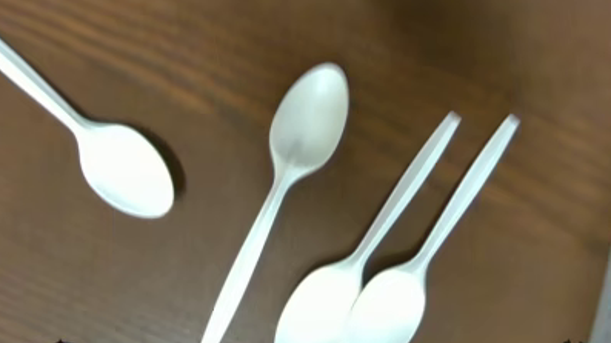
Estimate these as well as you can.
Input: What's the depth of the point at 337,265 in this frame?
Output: 26.6 centimeters
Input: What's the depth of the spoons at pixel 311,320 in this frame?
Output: 25.6 centimeters
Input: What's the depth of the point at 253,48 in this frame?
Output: 28.9 centimeters
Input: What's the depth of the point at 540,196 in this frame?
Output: 28.2 centimeters
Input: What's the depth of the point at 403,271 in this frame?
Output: 26.5 centimeters
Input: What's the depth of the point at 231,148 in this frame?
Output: 28.0 centimeters
